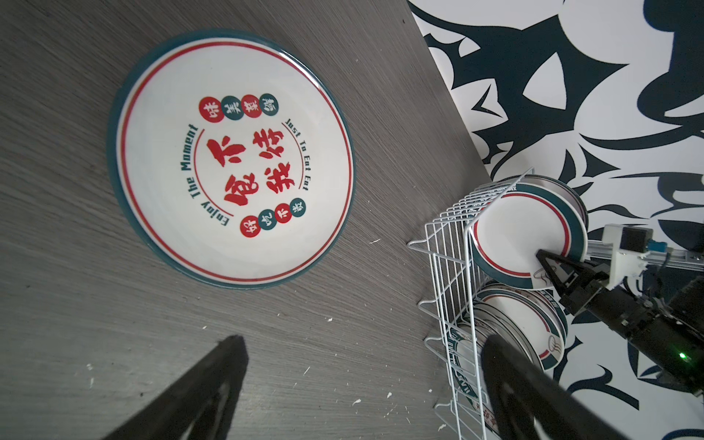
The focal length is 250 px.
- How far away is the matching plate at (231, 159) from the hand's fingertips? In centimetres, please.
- 17.7 cm
